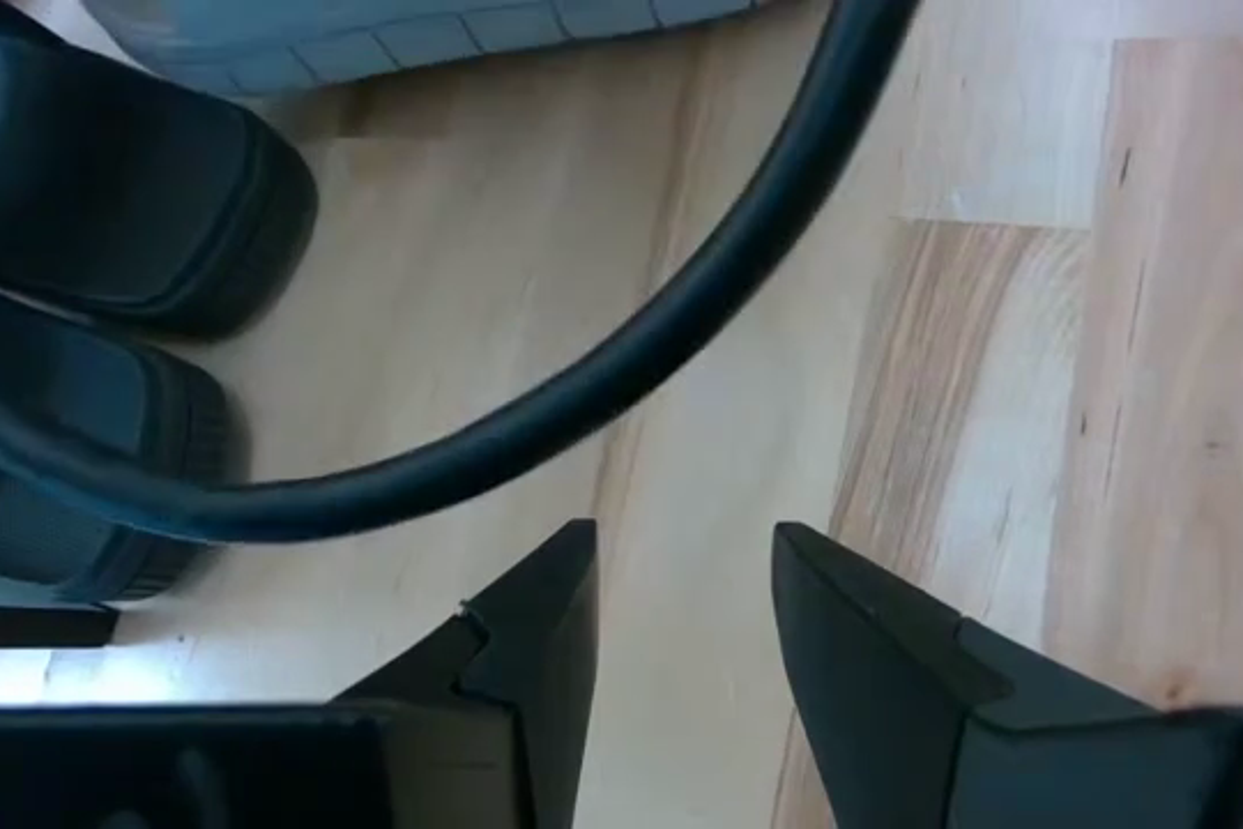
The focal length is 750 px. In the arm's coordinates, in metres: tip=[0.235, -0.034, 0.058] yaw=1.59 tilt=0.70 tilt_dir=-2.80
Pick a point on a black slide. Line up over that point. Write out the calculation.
Black slide: pixel (88, 185)
Going straight down, the gripper lands at: (738, 591)
Offset right in the picture: about -0.196 m
Offset up in the picture: about 0.128 m
Picture right, in the arm's axes = (cos(yaw), sin(yaw)) = (cos(1.59), sin(1.59)) = (-0.019, 1.000)
Picture up, in the arm's axes = (-sin(yaw), cos(yaw)) = (-1.000, -0.019)
Move = offset right * picture right + offset up * picture up = -0.196 * (-0.019, 1.000) + 0.128 * (-1.000, -0.019) = (-0.124, -0.198) m
New position = tip + move = (0.235, -0.034) + (-0.124, -0.198) = (0.111, -0.232) m
Length of the move = sqrt((-0.124)^2 + (-0.198)^2) = 0.234 m
Lined up before moving (within 0.02 m)? 0.234 >= 0.02, so no
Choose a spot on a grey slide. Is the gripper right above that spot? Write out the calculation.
Grey slide: pixel (235, 47)
Going straight down, the gripper lands at: (738, 591)
Offset right in the picture: about -0.129 m
Offset up in the picture: about 0.150 m
Picture right, in the arm's axes = (cos(yaw), sin(yaw)) = (cos(1.59), sin(1.59)) = (-0.019, 1.000)
Picture up, in the arm's axes = (-sin(yaw), cos(yaw)) = (-1.000, -0.019)
Move = offset right * picture right + offset up * picture up = -0.129 * (-0.019, 1.000) + 0.150 * (-1.000, -0.019) = (-0.148, -0.132) m
New position = tip + move = (0.235, -0.034) + (-0.148, -0.132) = (0.087, -0.166) m
Length of the move = sqrt((-0.148)^2 + (-0.132)^2) = 0.198 m
Lined up (within 0.02 m)? 0.198 >= 0.02, so no
